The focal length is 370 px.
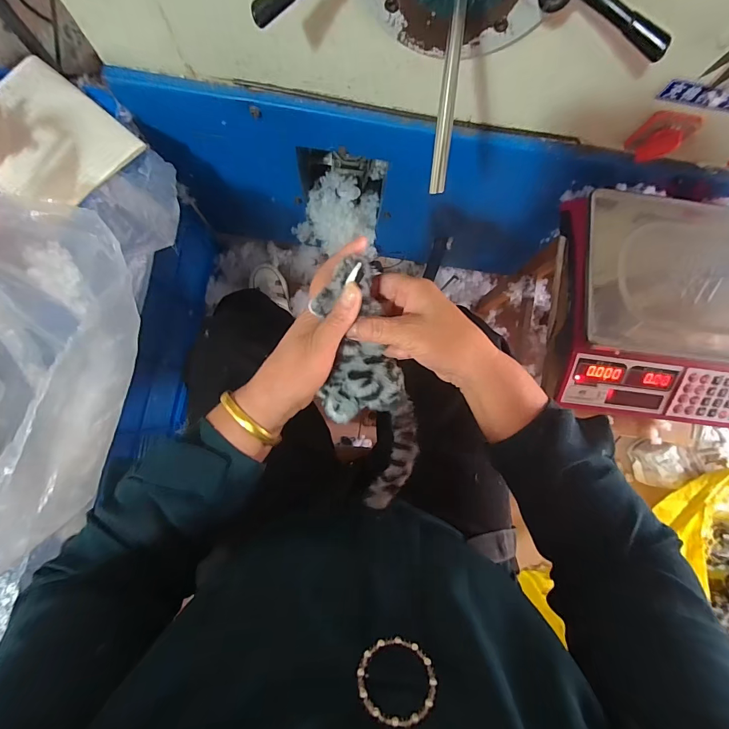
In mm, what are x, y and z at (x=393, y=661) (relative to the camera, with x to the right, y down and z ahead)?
(14, 147, 184)

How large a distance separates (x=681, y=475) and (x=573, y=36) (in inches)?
40.01

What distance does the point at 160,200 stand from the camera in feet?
1.844

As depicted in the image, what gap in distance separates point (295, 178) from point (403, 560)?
24.49 inches

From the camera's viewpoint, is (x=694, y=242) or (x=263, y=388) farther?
(x=694, y=242)

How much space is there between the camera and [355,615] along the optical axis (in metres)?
0.208

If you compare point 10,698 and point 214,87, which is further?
point 214,87

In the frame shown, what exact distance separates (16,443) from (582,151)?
2.467ft

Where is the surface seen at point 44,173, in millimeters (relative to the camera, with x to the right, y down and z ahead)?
(-417, -248, 487)

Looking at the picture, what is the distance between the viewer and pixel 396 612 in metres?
0.208

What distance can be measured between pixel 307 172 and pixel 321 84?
25.0cm

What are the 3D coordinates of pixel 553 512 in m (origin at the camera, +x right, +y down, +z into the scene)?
(0.162, 0.126, 0.320)

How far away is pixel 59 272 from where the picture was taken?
410 mm

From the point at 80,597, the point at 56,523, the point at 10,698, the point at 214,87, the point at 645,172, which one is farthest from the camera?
the point at 645,172

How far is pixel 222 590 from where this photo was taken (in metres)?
0.230

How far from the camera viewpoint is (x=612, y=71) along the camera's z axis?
0.416 meters

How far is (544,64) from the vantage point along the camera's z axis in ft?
1.360

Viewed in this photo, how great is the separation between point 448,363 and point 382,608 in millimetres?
170

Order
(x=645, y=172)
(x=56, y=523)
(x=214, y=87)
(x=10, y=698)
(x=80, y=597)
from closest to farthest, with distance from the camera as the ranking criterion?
(x=10, y=698) < (x=80, y=597) < (x=56, y=523) < (x=214, y=87) < (x=645, y=172)

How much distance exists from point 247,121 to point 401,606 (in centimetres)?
60.7

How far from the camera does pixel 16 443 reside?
1.113ft

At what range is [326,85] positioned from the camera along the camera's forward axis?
47.9 cm

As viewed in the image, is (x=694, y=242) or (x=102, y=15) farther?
(x=694, y=242)
